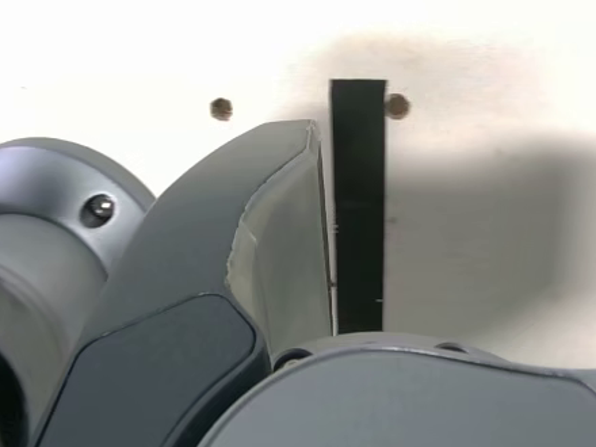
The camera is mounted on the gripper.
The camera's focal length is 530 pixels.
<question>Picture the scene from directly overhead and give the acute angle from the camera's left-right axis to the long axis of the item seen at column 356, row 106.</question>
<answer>87 deg</answer>
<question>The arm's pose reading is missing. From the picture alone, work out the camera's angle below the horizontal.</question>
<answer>61 deg</answer>
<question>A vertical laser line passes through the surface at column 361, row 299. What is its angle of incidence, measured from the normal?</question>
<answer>0 deg</answer>
